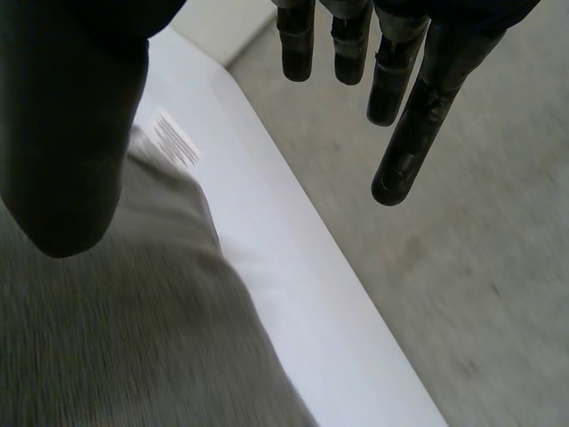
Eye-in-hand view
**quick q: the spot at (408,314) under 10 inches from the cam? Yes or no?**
no

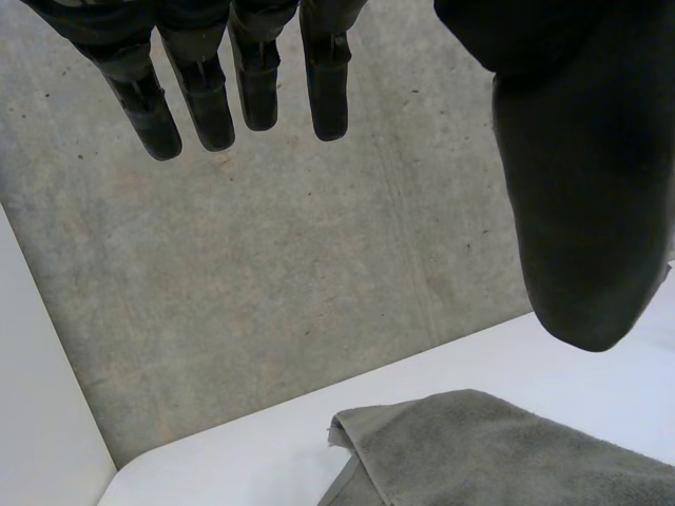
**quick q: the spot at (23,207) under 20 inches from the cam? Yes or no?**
no

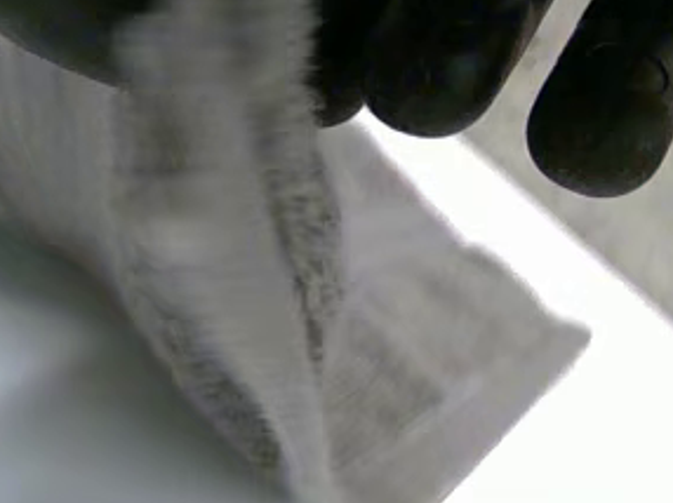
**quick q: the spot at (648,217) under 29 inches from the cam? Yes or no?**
yes

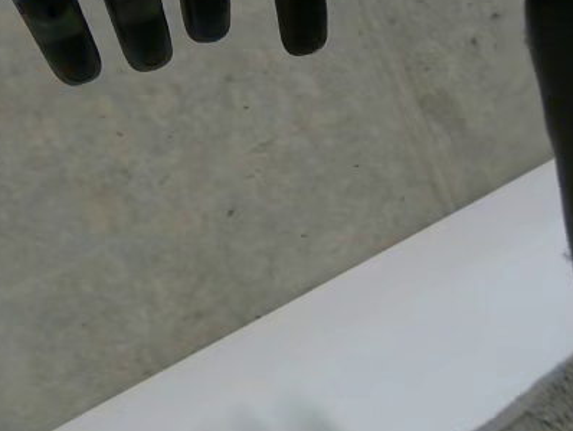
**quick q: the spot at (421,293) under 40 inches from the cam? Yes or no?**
yes

